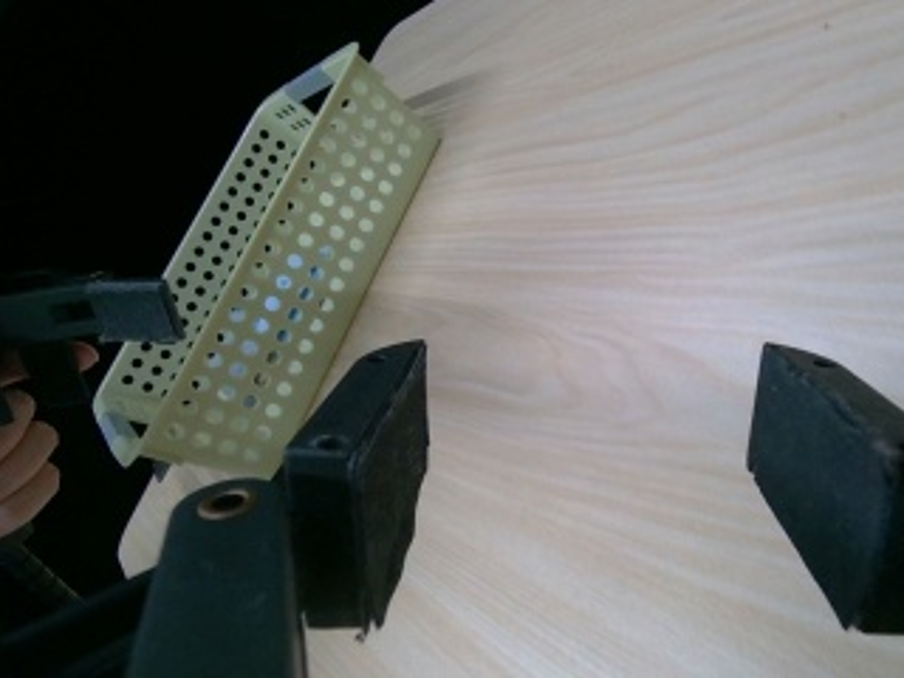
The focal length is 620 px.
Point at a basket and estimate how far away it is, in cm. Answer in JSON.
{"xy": [204, 399], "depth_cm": 35.6}
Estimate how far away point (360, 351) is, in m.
0.39
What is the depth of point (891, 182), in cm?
18.9
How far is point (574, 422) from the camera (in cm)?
23.8
